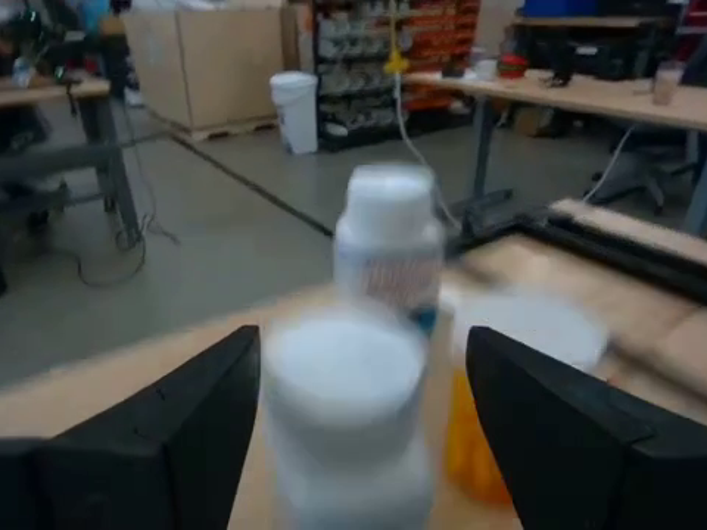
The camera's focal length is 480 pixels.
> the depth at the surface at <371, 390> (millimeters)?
Approximately 110 mm.
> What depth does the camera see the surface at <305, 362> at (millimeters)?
Looks like 116 mm.
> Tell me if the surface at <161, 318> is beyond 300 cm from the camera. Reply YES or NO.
NO.
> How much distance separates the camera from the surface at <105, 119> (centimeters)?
It's about 255.1 cm away.
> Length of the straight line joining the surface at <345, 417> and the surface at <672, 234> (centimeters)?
Approximately 76.0 cm.
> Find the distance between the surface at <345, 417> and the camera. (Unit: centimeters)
10.6 cm or so.
